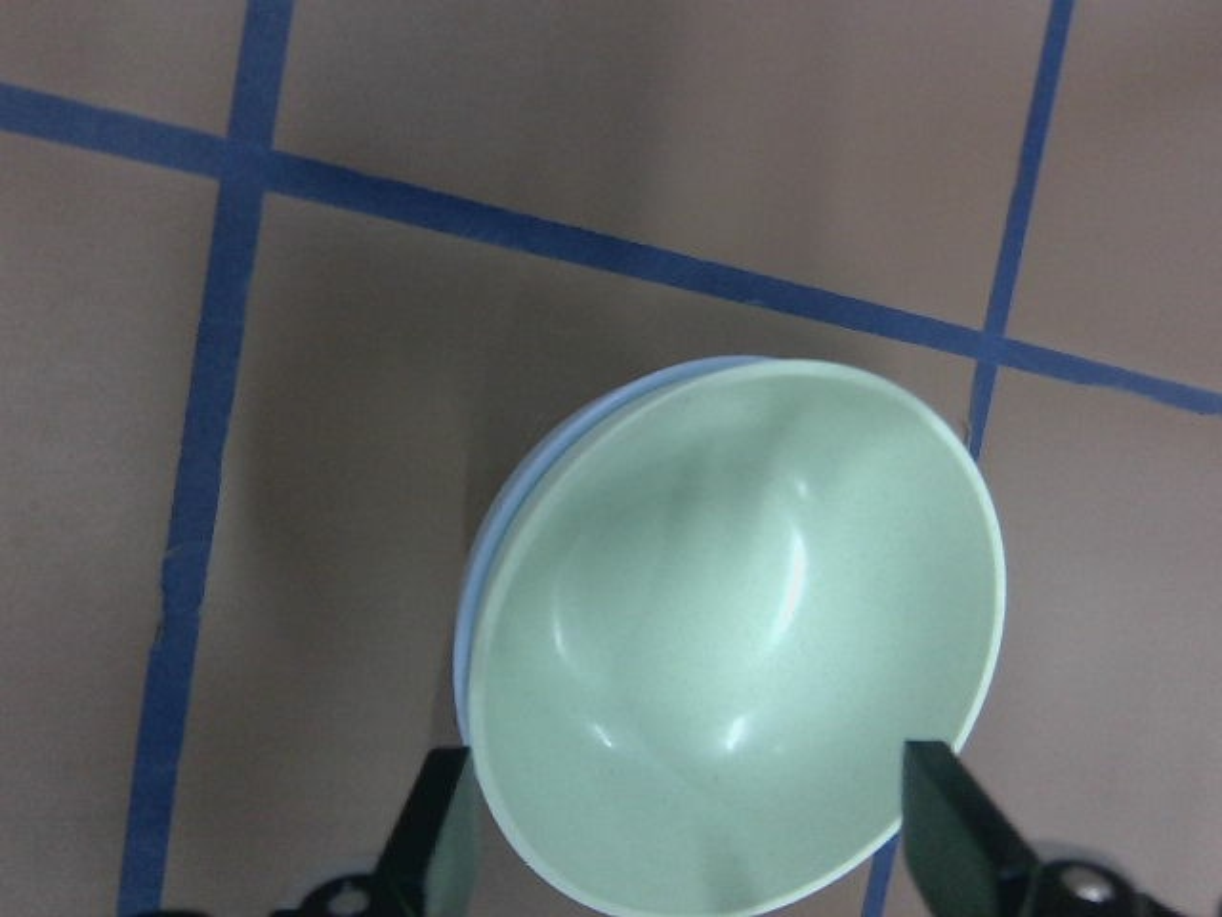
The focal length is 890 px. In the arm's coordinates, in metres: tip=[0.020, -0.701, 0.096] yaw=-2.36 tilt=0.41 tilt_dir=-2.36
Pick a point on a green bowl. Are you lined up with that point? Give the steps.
Green bowl: at (745, 593)
Spot straight below the gripper: (532, 640)
Offset right in the picture ≈ 0.070 m
Offset up in the picture ≈ 0.004 m
Picture right, in the arm's axes = (cos(yaw), sin(yaw)) = (cos(-2.36), sin(-2.36)) = (-0.710, -0.704)
Picture up, in the arm's axes = (-sin(yaw), cos(yaw)) = (0.704, -0.710)
Move = offset right × picture right + offset up × picture up = 0.070 × (-0.710, -0.704) + 0.004 × (0.704, -0.710) = (-0.047, -0.052) m
New position = tip + move = (0.020, -0.701) + (-0.047, -0.052) = (-0.027, -0.753) m
Length of the move = √((-0.047)² + (-0.052)²) = 0.070 m
Lined up (within 0.02 m)? 0.070 ≥ 0.02, so no
